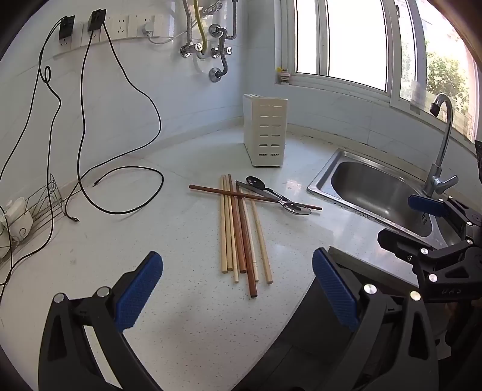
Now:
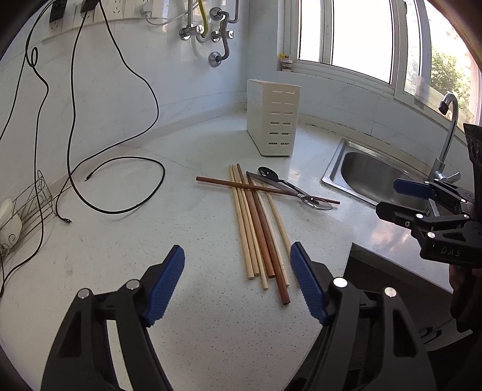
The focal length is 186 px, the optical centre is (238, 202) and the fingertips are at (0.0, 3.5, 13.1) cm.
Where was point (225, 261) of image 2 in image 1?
[204, 257]
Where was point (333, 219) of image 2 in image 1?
[313, 224]
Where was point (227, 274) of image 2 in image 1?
[204, 268]
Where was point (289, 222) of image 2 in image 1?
[268, 226]
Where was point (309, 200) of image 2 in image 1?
[289, 205]
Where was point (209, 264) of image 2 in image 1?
[190, 258]
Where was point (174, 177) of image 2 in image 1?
[171, 185]
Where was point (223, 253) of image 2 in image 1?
[204, 250]
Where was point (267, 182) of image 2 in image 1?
[253, 190]
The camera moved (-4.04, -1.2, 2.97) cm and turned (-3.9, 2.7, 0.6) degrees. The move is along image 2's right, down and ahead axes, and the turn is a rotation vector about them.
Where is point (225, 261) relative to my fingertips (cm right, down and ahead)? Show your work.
In image 1: (204, 257)
Lens distortion: small
With the camera's turn undone = (204, 257) rotated by (3.9, -2.7, -0.6) degrees = (196, 244)
Parallax in x = 196 − 225 = -29 px
Pixels from centre = 196 − 238 = -42 px
Depth = (focal length × move right − pixels from centre × move ahead) ÷ parallax = (186 × (-4.04) − (-42) × 2.97) ÷ (-29) = (-751.44 − (-124.74)) ÷ (-29) = -626.7 ÷ (-29) = 21.6 cm
Right of the camera ≈ -1.5 cm
Down from the camera ≈ 7.2 cm
Offset = (right, down, depth) − fingertips = (-1.5, 7.2, 21.6) − (0.0, 3.5, 13.1) = (-1.5, 3.7, 8.5) cm
Between the fingers? no
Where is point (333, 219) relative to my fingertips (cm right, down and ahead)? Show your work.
In image 1: (313, 224)
Lens distortion: too large to triangulate
Depth by eye ≈ 26.5 cm
Right of the camera ≈ 15.1 cm
Down from the camera ≈ 2.8 cm
Offset = (right, down, depth) − fingertips = (15.1, 2.8, 26.5) − (0.0, 3.5, 13.1) = (15.1, -0.7, 13.4) cm
Between the fingers? no
